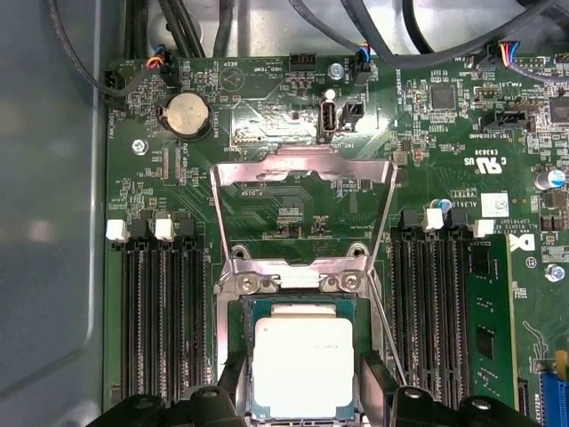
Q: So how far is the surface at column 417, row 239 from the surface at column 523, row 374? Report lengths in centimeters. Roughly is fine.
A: 8 cm
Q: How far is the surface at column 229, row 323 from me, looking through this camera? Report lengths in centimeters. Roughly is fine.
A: 16 cm
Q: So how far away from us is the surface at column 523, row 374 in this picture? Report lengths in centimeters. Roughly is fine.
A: 16 cm
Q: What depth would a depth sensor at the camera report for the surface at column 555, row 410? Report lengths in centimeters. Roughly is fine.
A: 15 cm
